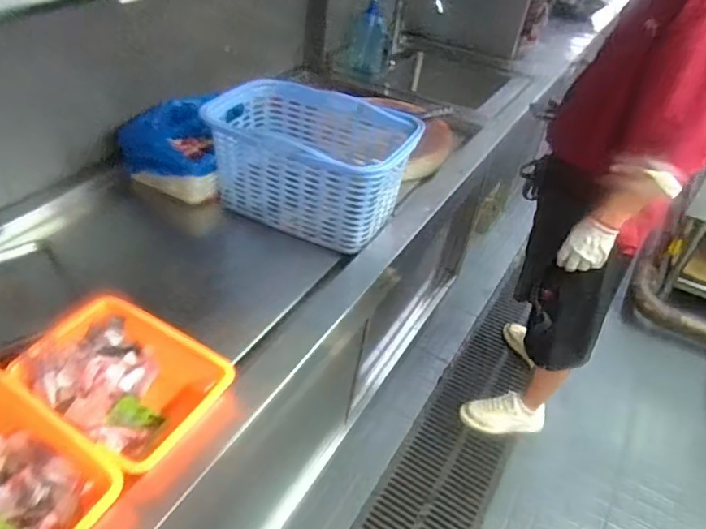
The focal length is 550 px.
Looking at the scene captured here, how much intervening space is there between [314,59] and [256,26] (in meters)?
0.317

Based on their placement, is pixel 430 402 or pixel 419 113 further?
pixel 430 402

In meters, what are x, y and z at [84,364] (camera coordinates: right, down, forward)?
(-0.453, 0.169, 0.896)

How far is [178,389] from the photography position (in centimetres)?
91.8

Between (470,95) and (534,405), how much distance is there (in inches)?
49.44

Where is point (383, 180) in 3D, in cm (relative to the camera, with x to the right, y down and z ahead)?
(6.2, -17.3, 114.1)

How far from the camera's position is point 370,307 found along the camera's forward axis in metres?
1.244

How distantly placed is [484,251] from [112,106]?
1.709m

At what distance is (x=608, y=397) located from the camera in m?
2.174

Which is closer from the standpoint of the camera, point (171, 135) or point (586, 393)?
point (171, 135)

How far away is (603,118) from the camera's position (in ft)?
3.986

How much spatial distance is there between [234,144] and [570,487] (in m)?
1.440

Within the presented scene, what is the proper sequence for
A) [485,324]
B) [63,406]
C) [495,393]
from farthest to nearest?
[485,324]
[495,393]
[63,406]

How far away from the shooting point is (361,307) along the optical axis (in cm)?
115.8

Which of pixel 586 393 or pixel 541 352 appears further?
pixel 586 393

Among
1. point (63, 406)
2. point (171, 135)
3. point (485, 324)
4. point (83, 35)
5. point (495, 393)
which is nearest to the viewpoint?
point (63, 406)

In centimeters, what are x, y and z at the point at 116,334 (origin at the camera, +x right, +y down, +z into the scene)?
(-42.1, 12.5, 95.1)

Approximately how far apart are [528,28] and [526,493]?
66.82 inches

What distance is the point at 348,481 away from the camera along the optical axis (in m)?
1.635

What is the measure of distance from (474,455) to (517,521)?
219mm

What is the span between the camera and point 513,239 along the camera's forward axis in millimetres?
2538

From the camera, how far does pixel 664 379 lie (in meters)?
2.142

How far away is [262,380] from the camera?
101.3 centimetres
